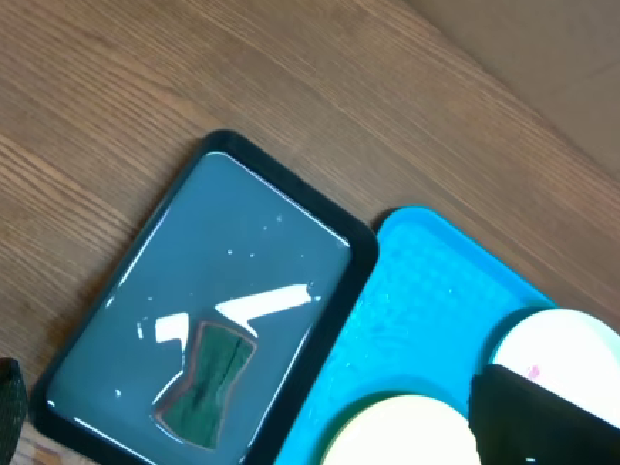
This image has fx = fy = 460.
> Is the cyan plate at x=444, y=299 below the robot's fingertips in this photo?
No
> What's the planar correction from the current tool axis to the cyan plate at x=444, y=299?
Right: 7.8 in / down: 8.1 in
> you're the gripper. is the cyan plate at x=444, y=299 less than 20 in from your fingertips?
Yes
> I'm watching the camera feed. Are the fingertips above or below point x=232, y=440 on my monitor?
Above
